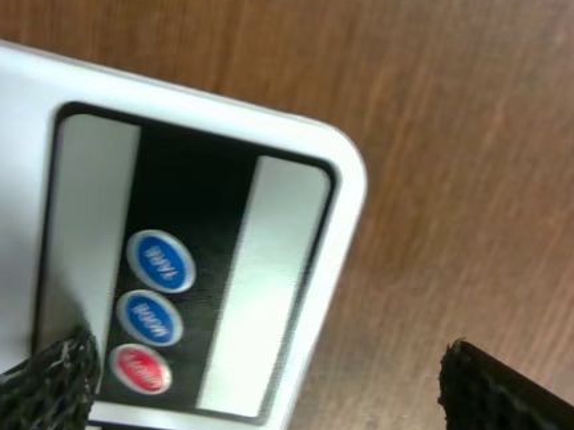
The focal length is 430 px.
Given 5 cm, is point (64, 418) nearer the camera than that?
Nope.

